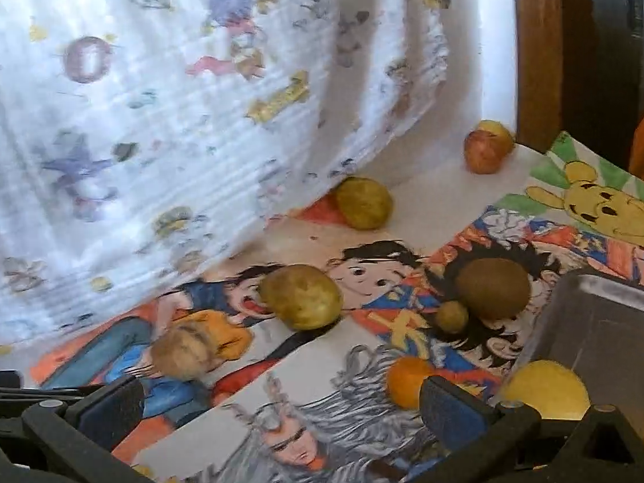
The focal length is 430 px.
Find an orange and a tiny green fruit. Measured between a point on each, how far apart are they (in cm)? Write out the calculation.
Orange: at (408, 381), depth ≈ 26.5 cm
Tiny green fruit: at (451, 316), depth ≈ 31.4 cm
Gap across the image ≈ 6.2 cm
Depth gap = 31.4 - 26.5 = 4.9 cm
Distance = sqrt(gap across the image^2 + depth gap^2) = sqrt(6.2^2 + 4.9^2) = 7.9 cm
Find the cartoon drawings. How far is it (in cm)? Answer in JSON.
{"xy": [334, 420], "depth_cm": 27.5}
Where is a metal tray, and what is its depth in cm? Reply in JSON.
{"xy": [620, 305], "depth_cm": 30.3}
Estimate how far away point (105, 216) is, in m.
0.310
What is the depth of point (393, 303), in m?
0.363
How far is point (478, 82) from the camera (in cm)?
58.9
